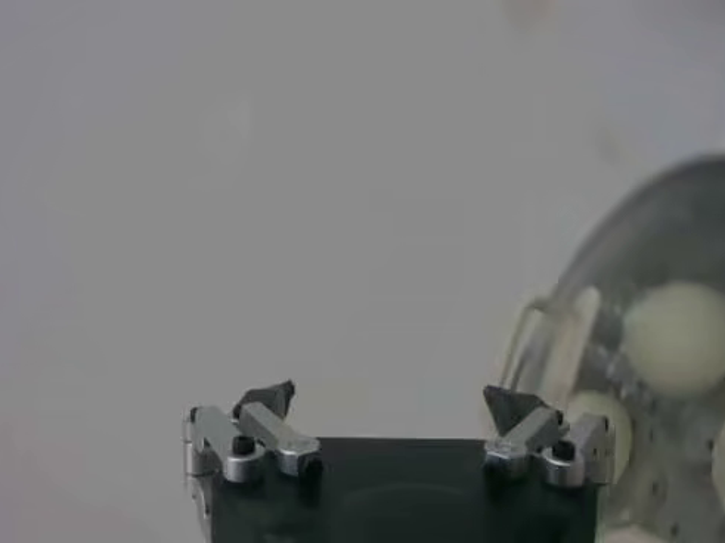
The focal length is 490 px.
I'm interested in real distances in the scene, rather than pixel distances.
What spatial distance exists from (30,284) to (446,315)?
52.7 cm

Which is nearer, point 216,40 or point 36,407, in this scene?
point 36,407

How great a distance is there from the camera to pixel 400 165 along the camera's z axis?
2.121 ft

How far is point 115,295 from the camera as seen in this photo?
618 millimetres

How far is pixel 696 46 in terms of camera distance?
675 mm

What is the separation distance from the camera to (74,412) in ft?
1.96

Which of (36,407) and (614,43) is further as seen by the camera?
(614,43)

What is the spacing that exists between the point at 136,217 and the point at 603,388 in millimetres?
568

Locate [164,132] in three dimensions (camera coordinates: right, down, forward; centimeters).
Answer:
(-25.9, -18.3, 64.0)

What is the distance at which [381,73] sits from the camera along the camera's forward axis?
660 mm

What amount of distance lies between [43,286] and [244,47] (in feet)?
1.33

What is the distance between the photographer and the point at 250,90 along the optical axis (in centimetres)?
65.5

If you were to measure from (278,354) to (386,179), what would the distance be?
10.48 inches

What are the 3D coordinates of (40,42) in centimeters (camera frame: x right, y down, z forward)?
(-42.0, -29.9, 63.6)

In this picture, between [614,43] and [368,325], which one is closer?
[368,325]

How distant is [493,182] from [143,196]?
46.0 centimetres

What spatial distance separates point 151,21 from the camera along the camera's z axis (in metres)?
0.65

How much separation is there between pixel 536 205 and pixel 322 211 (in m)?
0.28

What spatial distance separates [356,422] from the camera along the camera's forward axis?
23.63 inches

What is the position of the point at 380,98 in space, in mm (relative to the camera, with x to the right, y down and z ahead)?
(24, -234, 656)

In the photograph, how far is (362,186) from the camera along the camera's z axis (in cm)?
64.2
